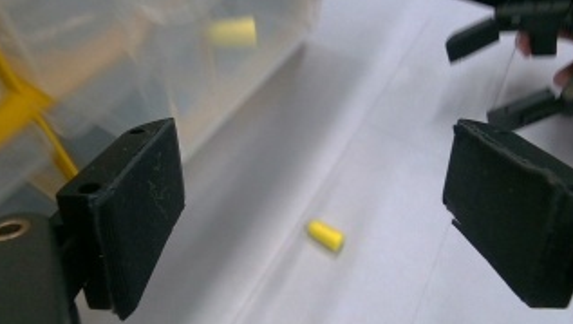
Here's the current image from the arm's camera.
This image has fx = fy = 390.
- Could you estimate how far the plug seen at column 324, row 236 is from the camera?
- The plug seen at column 324, row 236 sits about 9.9 inches away.
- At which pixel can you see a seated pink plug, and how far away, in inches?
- I can't find the seated pink plug in this picture.
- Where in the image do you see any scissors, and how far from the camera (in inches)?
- I can't see the scissors here.
